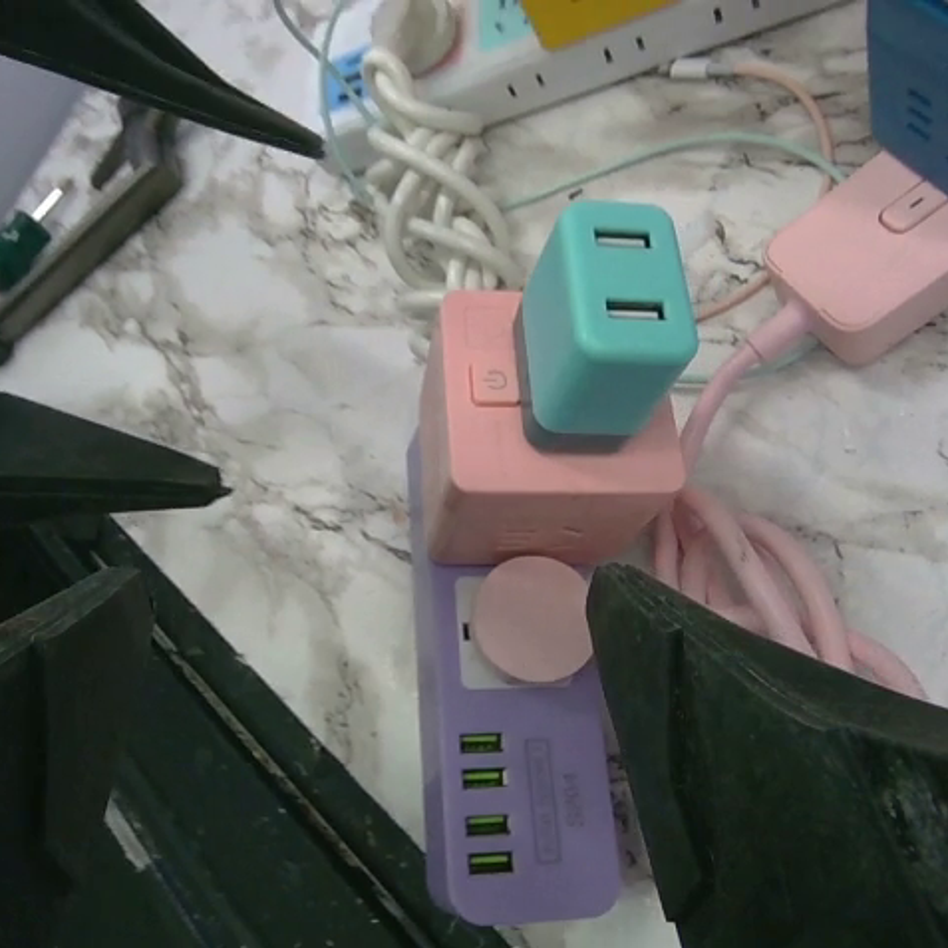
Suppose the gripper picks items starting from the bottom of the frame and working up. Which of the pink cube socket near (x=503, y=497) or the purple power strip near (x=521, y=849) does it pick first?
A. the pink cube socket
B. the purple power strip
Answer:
B
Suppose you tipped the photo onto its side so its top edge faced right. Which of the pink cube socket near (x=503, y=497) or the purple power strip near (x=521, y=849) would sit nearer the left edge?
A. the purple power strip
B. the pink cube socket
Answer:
A
